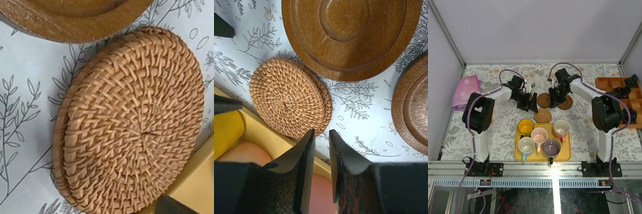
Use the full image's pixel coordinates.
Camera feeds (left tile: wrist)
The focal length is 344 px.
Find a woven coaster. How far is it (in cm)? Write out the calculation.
Location: (133, 121)
Edge pixels: (84, 211), (173, 33)
Size in the image = √((173 - 84)² + (211 - 33)²) = 199 px
Real size ≈ 9.9 cm
Distance from the camera = focal length · real size / size in the image = 344 · 9.9 / 199 = 17.1 cm
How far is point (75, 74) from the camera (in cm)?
15.8
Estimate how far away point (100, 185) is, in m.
0.174
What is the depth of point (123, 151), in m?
0.176
